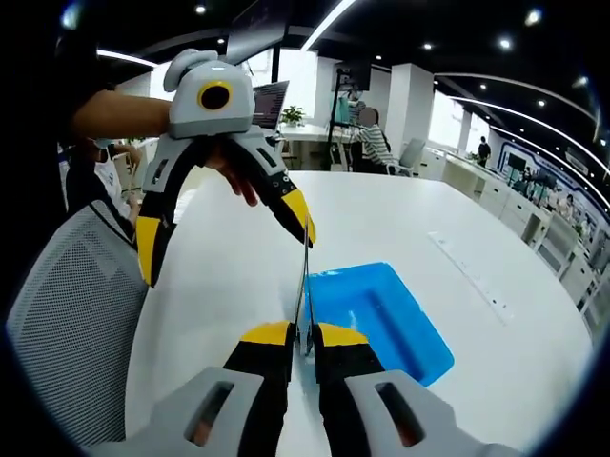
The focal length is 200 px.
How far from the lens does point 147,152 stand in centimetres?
217.5

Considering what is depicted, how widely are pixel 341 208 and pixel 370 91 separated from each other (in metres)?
4.45

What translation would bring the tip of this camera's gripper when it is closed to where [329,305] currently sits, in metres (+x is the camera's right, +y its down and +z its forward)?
(0.026, 0.034, 0.127)

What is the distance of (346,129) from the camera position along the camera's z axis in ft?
6.59

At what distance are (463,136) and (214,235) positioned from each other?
635.2 cm

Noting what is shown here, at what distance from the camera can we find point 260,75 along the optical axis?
304.3 cm

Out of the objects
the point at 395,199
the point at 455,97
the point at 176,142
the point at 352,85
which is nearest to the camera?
the point at 176,142

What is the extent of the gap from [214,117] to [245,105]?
0.03 metres

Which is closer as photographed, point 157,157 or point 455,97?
point 157,157

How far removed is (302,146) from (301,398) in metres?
3.07

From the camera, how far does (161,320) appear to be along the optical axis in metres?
0.20

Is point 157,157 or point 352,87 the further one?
point 352,87

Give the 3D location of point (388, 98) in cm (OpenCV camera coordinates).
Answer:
(185.6, -304.5, 356.1)

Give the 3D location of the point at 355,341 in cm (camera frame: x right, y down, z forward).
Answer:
(2.2, 5.0, 8.1)

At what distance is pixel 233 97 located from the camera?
0.427ft

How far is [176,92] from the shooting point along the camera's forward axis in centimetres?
10.8

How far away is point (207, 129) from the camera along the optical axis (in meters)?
0.14

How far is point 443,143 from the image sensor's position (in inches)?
155.21

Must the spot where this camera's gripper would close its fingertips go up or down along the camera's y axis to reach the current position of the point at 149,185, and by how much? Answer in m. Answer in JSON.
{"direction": "up", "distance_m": 0.099}

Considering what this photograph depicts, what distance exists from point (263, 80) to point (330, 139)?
2743 mm

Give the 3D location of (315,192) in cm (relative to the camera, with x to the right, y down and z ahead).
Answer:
(2.4, -11.4, 57.0)

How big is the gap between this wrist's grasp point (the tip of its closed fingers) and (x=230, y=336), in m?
0.14

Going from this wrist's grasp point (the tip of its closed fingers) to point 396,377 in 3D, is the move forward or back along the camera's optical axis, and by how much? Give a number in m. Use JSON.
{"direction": "back", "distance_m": 0.075}

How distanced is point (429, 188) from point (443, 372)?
829 millimetres

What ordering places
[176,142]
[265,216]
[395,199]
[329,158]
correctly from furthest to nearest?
[329,158] > [395,199] > [265,216] > [176,142]

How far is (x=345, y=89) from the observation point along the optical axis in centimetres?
151.3
